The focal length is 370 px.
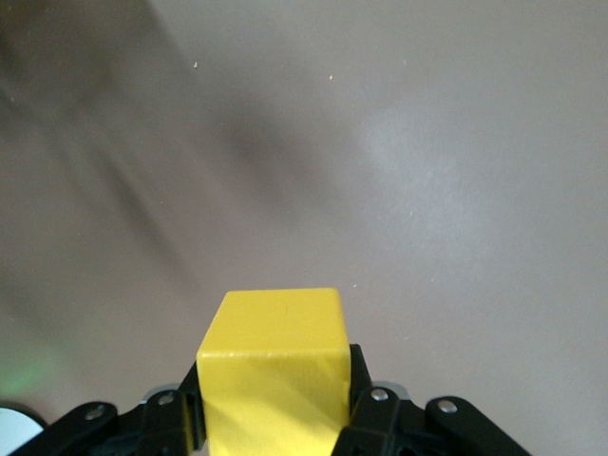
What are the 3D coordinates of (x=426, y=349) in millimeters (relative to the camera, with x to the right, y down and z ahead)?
(143, 143, 439)

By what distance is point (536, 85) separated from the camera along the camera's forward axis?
1.191 feet

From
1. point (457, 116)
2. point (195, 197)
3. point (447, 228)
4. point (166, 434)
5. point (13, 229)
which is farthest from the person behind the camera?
point (13, 229)

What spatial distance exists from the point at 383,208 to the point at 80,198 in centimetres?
37.2

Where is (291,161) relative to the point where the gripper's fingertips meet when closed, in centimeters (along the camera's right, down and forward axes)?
(-0.6, -13.5, 24.8)

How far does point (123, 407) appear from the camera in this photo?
518 millimetres

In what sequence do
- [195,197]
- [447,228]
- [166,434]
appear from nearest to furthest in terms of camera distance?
[166,434] < [447,228] < [195,197]

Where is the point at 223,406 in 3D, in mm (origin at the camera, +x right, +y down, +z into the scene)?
(-28, 60, 123)

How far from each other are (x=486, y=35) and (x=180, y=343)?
0.50m

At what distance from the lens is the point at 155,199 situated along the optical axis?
0.44 meters

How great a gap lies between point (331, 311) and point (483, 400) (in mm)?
402

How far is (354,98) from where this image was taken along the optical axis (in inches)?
15.31

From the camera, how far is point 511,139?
1.236ft

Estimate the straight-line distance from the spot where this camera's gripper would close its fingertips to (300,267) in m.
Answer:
0.27

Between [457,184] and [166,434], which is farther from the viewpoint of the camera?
[457,184]

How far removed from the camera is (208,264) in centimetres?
45.3

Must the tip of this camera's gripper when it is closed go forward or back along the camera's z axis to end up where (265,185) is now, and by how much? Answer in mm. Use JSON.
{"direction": "forward", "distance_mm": 258}

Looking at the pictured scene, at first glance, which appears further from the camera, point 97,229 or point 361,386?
point 97,229

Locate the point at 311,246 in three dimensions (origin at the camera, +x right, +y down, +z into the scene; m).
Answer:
(0.005, 0.020, 0.430)

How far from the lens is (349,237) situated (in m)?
0.42

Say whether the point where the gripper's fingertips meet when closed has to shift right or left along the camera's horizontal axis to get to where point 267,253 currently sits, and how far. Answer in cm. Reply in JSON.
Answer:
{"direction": "left", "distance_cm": 3.6}

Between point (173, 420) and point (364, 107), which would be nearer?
point (173, 420)

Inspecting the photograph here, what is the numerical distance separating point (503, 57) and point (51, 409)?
74.1 cm

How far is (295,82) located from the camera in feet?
1.29

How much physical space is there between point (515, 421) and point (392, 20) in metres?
0.48

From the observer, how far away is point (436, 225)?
0.41 meters

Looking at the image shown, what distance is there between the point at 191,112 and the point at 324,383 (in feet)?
1.22
